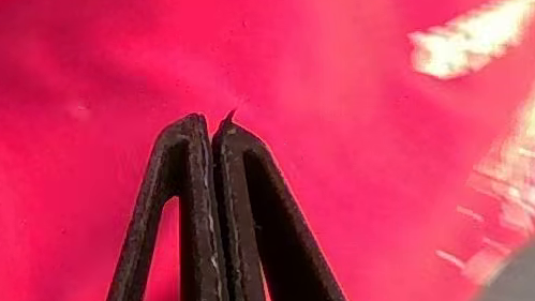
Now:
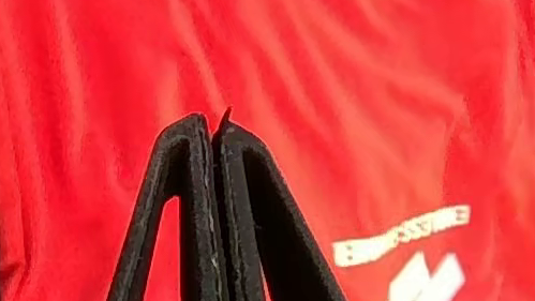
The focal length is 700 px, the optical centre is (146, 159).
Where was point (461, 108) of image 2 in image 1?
out of view
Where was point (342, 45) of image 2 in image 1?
out of view
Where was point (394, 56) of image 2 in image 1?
out of view
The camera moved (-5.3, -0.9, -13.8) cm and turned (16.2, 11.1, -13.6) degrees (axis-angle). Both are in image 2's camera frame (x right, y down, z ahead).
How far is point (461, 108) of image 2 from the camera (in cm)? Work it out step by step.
Same point in image 1: out of view, so can't triangulate
Depth by eye: about 37.3 cm
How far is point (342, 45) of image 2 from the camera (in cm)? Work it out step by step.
Same point in image 1: out of view, so can't triangulate
Depth by eye: about 31.0 cm
